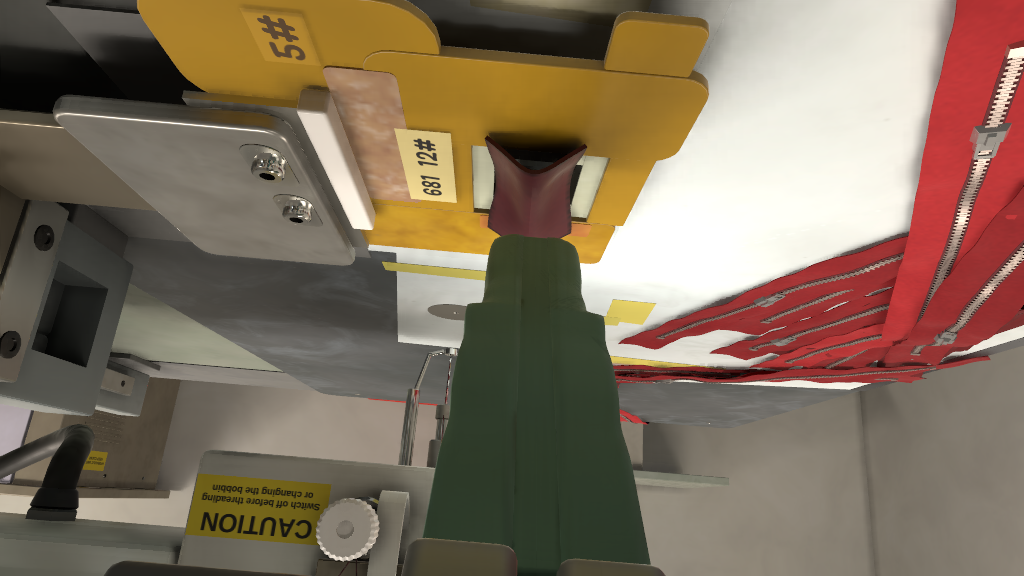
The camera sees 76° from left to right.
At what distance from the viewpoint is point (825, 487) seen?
11.779 feet

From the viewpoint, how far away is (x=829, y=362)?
0.409 m

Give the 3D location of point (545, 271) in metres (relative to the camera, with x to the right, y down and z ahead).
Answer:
(0.007, -0.004, 0.146)

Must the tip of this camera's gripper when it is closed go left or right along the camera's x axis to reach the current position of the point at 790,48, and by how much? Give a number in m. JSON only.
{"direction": "right", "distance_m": 0.057}

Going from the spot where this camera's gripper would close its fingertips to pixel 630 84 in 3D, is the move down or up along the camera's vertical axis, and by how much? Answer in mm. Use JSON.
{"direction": "up", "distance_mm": 38}

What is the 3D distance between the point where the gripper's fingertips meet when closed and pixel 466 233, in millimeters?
63

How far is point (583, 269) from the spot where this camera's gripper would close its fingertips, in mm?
126

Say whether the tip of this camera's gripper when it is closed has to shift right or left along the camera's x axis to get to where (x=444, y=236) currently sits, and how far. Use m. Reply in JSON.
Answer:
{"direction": "left", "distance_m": 0.029}

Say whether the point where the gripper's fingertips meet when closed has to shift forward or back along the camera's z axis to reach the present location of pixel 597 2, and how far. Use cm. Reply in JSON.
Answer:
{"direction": "back", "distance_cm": 3.3}

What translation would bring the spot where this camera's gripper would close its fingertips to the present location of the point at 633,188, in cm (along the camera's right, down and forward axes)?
(2.9, -2.2, 1.7)

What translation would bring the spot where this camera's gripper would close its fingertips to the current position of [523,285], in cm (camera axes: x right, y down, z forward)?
(-0.3, 0.5, -2.9)

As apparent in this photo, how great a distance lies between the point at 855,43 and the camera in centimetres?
14.3

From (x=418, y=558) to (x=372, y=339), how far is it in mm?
397

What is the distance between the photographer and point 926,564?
3075mm

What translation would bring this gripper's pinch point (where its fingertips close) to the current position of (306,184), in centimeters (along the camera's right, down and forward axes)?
(-6.2, -2.3, 1.4)

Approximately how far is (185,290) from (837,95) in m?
0.346

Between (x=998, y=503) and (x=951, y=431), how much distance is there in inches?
15.07

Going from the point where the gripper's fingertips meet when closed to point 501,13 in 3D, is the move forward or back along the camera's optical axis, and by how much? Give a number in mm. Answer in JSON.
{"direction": "back", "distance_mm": 28}

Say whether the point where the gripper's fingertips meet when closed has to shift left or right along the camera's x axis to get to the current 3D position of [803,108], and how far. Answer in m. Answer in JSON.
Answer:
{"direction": "right", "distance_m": 0.069}

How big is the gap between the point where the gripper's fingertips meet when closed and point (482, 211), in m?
0.047
